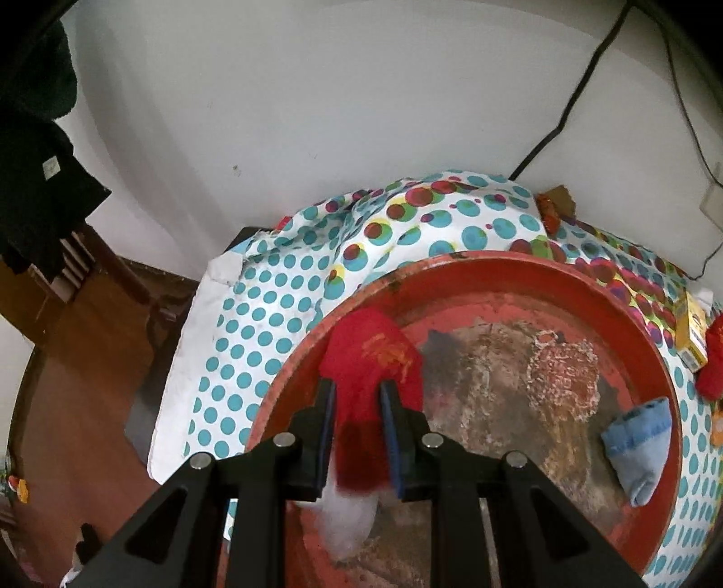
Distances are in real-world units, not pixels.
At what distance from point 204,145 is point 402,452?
1.842 ft

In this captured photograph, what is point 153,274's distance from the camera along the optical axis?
1137 mm

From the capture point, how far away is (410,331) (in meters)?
0.205

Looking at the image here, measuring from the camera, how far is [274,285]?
44.1 centimetres

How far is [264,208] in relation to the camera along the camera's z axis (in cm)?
49.7

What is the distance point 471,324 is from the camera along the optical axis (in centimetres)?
20.2

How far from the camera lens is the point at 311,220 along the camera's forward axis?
0.390 m

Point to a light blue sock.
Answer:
[639, 445]

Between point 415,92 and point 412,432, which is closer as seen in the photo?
point 412,432

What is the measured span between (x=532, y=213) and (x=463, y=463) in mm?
273

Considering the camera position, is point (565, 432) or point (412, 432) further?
point (565, 432)

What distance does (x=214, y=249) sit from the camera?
0.713m

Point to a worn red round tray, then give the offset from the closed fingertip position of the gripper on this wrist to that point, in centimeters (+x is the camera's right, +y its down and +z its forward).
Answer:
(497, 276), offset (11.1, -6.3, 6.8)

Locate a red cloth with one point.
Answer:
(713,362)

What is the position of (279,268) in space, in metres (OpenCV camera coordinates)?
(-0.128, -0.072, 0.448)

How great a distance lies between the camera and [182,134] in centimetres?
37.5

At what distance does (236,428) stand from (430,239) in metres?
0.326

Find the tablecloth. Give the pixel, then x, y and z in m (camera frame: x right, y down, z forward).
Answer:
(253, 326), at (-0.159, 0.022, 0.407)

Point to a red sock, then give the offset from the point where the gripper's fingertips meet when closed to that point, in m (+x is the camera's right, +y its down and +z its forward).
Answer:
(371,362), offset (0.007, -0.010, 0.006)

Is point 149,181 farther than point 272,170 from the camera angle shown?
Yes

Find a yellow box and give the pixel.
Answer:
[689, 337]

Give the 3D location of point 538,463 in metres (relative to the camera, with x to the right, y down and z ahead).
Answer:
(0.125, 0.104, 0.139)

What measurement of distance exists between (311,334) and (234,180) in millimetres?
437
